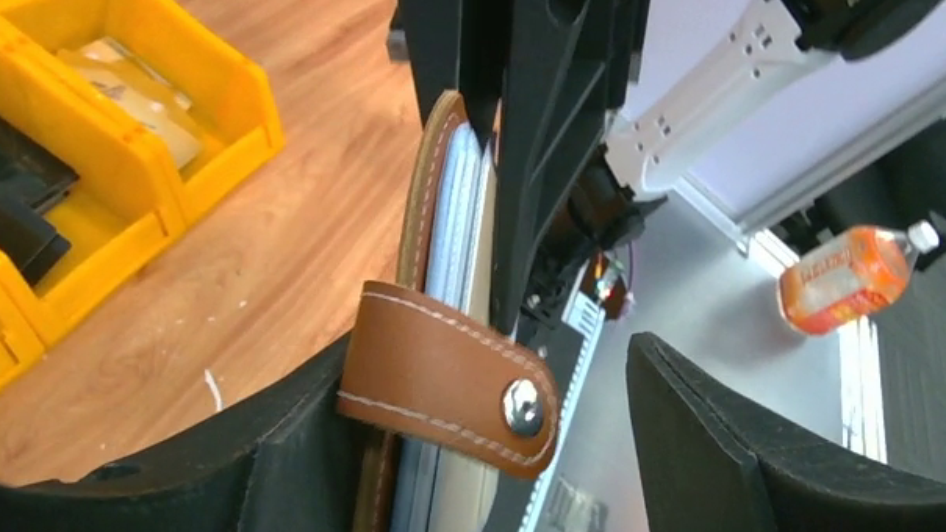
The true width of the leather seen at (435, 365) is 2.0 cm.
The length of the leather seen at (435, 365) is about 3.9 cm.
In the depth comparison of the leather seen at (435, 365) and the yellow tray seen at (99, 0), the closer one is the leather.
